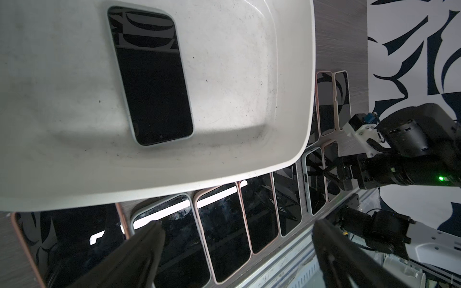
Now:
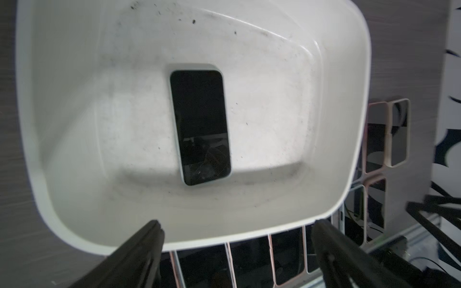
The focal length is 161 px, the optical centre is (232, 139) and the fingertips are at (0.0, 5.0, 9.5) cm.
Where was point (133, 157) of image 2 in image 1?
[62, 111]
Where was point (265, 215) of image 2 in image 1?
[234, 167]
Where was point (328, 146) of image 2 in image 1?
[287, 105]
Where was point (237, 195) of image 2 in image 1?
[202, 155]
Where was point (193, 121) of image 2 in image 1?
[142, 73]
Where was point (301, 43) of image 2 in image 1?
[254, 4]
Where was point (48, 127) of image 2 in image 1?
out of view
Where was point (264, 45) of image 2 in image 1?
[218, 1]
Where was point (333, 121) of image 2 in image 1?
[289, 82]
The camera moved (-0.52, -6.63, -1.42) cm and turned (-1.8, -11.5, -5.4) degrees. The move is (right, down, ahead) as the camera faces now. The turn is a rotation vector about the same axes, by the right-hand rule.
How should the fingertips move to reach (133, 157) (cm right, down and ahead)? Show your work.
Same point in image 1: (62, 111)
Lens distortion: small
Corrected for the turn = (62, 111) rotated by (1.8, 11.5, 5.4) degrees = (121, 99)
Shift in y = 99 - 157 = -58 px
Pixels from centre = 99 - 139 = -40 px
Depth = (focal length * move down - pixels from centre * move ahead) / shift = (161 * (-6.63) - (-40) * (-1.42)) / (-58) = (-1067.43 - 56.8) / (-58) = -1124.23 / (-58) = 19.4 cm
Right of the camera ≈ -11.9 cm
Down from the camera ≈ 2.0 cm
Offset = (right, down, depth) - fingertips = (-11.9, 2.0, 19.4) - (0.0, 5.0, 9.5) = (-11.9, -3.0, 9.9) cm
Would the fingertips close on that exact spot? no
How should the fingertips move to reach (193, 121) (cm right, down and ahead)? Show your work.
Same point in image 1: (142, 73)
Lens distortion: small
Corrected for the turn = (142, 73) rotated by (1.8, 11.5, 5.4) degrees = (186, 66)
Shift in y = 66 - 121 = -55 px
Pixels from centre = 66 - 139 = -73 px
Depth = (focal length * move down - pixels from centre * move ahead) / shift = (161 * (-6.63) - (-73) * (-1.42)) / (-55) = (-1067.43 - 103.66) / (-55) = -1171.09 / (-55) = 21.3 cm
Right of the camera ≈ -5.2 cm
Down from the camera ≈ -2.2 cm
Offset = (right, down, depth) - fingertips = (-5.2, -2.2, 21.3) - (0.0, 5.0, 9.5) = (-5.2, -7.2, 11.8) cm
Would the fingertips close on that exact spot? no
